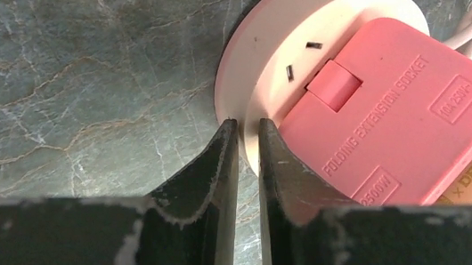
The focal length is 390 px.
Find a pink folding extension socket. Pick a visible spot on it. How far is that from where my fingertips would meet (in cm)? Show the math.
Where the fingertips would meet: at (245, 127), depth ≈ 14.9 cm
Pink folding extension socket: at (393, 105), depth ≈ 13.4 cm
Ahead = object depth − fingertip depth = 13.4 − 14.9 = -1.5 cm
Right of the fingertips ≈ 5.1 cm
Down from the fingertips ≈ -1.0 cm
Total distance = √(ahead² + right² + down²) = √((-1.5)² + 5.1² + (-1.0)²) = 5.4 cm
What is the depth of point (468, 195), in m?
0.124
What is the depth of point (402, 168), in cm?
12.5
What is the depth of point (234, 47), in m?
0.152
